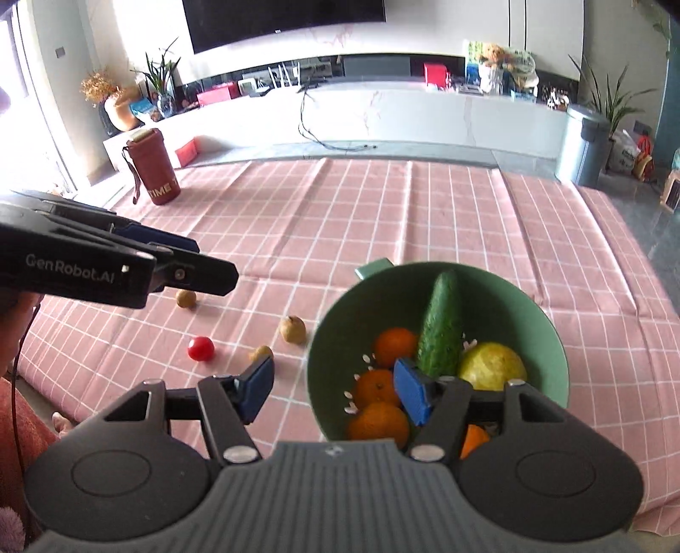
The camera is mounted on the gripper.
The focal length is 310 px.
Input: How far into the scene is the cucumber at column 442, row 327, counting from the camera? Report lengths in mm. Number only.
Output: 241
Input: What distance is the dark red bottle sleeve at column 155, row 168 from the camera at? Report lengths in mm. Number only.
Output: 538
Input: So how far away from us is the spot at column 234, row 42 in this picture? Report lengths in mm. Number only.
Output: 1423
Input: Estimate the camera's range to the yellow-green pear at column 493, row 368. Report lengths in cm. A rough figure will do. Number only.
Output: 21
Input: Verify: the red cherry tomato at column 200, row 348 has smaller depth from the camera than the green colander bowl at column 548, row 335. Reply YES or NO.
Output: NO
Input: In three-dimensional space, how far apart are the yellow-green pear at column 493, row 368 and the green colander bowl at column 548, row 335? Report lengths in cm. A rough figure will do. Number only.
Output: 6
